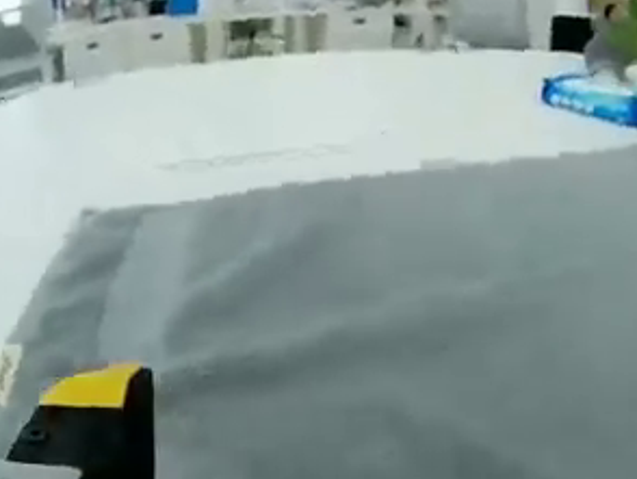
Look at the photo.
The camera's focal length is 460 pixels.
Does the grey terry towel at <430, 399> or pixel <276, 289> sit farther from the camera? Pixel <276, 289>
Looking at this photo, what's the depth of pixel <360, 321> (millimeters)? Approximately 229 millimeters
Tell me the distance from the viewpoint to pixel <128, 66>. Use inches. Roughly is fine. Approximately 90 inches
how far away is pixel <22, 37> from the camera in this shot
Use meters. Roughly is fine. Approximately 1.98 meters
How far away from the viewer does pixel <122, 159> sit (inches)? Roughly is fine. Approximately 18 inches
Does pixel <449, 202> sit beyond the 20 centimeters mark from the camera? Yes
